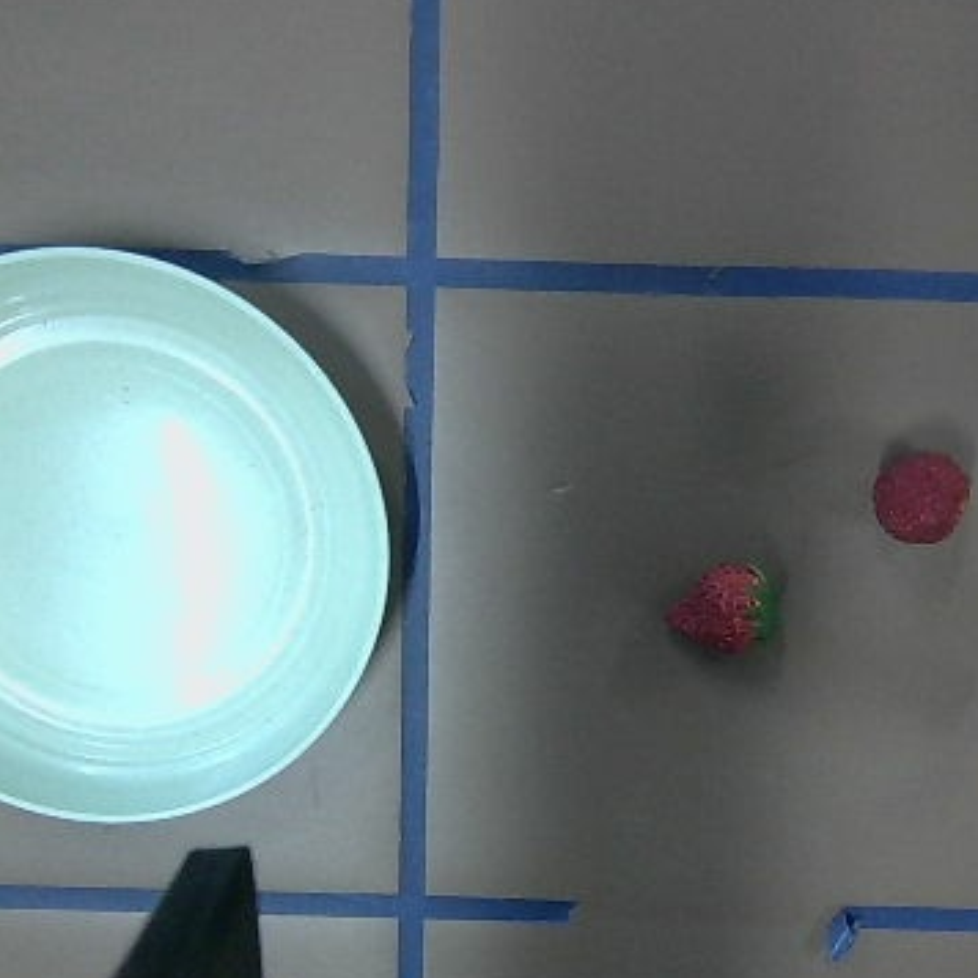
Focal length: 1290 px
Would it be a mistake to say the plate at x=94, y=537 is smaller than the strawberry at x=729, y=616? -> yes
Would recording the width of the strawberry at x=729, y=616 in place of the width of the plate at x=94, y=537 underestimate or overestimate the true width of the plate at x=94, y=537? -> underestimate
Someone directly in front of the camera, looking back at it, wants to face the plate at x=94, y=537. Should they turn right or left? -> right
